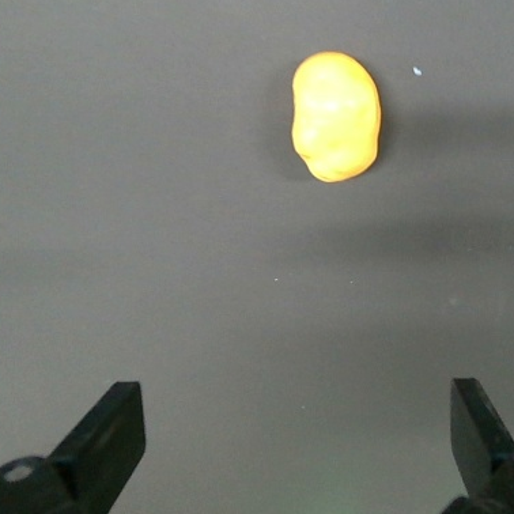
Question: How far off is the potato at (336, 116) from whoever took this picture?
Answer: Approximately 0.37 m

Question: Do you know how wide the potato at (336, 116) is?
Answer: Approximately 0.06 m

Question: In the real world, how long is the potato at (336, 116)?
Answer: Approximately 0.09 m

